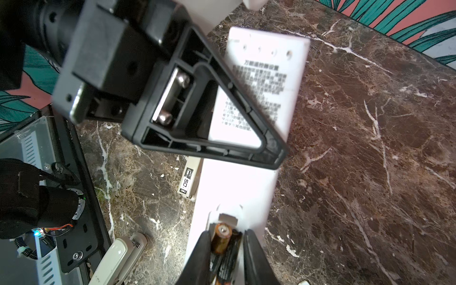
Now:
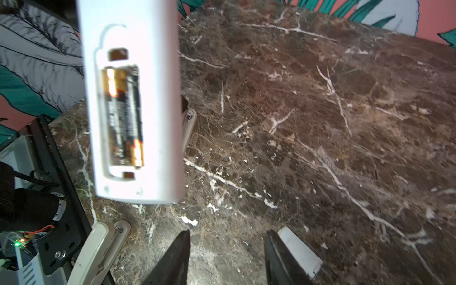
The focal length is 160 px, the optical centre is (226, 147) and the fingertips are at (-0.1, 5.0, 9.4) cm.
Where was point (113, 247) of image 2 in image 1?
[129, 261]
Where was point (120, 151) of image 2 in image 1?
out of view
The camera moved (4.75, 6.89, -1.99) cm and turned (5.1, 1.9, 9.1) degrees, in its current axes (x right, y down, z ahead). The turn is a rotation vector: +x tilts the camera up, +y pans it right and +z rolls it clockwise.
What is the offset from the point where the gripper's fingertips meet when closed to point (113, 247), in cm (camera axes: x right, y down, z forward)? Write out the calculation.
Match in image 1: (129, 261)
Lens distortion: small
With the camera's turn undone = (129, 261) rotated by (-5.1, -1.9, -9.1) degrees = (136, 303)
Shift in y = 303 - 247 = 56 px
Pixels from centre = 303 - 147 = 156 px
Depth = (focal length * move down - pixels from centre * move ahead) / shift = (160 * 6.89 - 156 * (-1.99)) / 56 = (1102.4 - (-310.44)) / 56 = 1412.84 / 56 = 25.2 cm
Right of the camera: about -17.8 cm
Down from the camera: about 14.8 cm
From the fingertips = (right, down, depth) - fingertips = (-17.8, 14.8, 25.2) - (-0.1, 5.0, 9.4) = (-17.7, 9.8, 15.8) cm
Between the fingers? no
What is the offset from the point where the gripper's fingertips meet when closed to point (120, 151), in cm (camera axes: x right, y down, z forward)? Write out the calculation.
Match in image 1: out of view, so can't triangulate
Estimated depth: about 8.6 cm
Right of the camera = (x - centre x) * depth / focal length = (120 - 226) * 8.6 / 160 = -5.7 cm
Down from the camera = (y - centre y) * depth / focal length = (151 - 147) * 8.6 / 160 = 0.2 cm
From the fingertips = (right, down, depth) - fingertips = (-5.7, 0.2, 8.6) - (-0.1, 5.0, 9.4) = (-5.6, -4.8, -0.8) cm
Between the fingers? no
